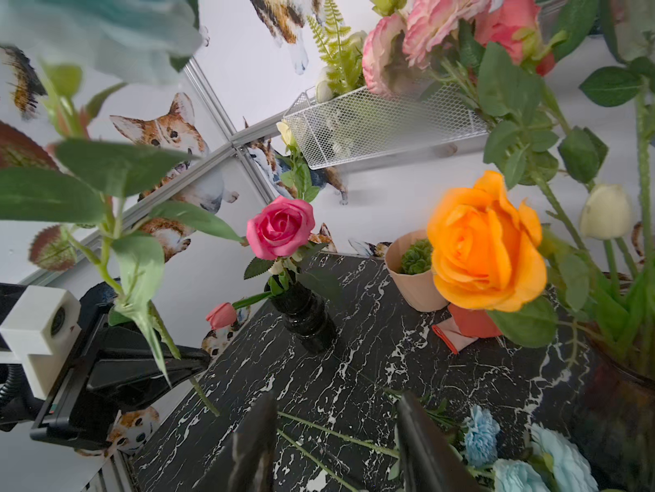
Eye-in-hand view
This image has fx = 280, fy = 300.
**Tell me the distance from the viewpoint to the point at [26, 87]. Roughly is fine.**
About 58 cm.

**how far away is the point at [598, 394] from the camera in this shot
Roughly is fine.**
Around 28 cm.

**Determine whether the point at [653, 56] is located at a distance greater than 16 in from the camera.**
nope

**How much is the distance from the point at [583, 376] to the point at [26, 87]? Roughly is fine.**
They're about 110 cm apart.

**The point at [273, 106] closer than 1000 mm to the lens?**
yep

